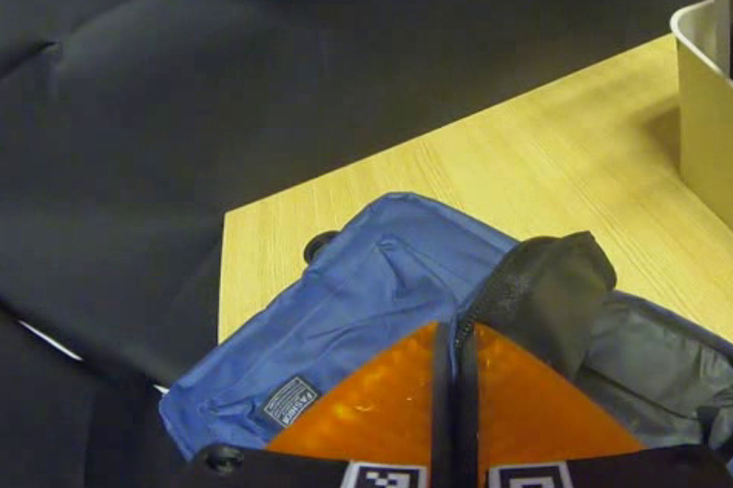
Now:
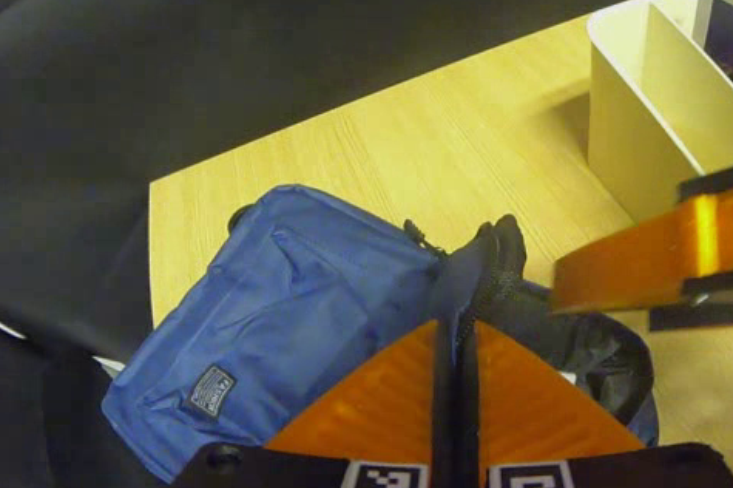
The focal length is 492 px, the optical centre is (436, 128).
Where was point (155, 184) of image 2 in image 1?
[230, 214]
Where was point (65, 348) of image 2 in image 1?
[122, 372]
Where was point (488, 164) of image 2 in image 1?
[580, 188]
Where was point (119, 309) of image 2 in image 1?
[183, 335]
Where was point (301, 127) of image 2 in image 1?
[382, 156]
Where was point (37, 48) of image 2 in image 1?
[111, 66]
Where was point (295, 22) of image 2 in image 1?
[375, 42]
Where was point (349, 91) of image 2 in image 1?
[432, 115]
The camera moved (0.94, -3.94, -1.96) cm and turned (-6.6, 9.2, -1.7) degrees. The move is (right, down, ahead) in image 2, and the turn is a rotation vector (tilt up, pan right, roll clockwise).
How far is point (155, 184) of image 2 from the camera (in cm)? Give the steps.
Same point in image 1: (230, 214)
Lens distortion: too large to triangulate
Depth by eye ≈ 61.2 cm
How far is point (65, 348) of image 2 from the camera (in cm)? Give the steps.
Same point in image 1: (122, 372)
Lens distortion: too large to triangulate
Depth by eye ≈ 47.6 cm
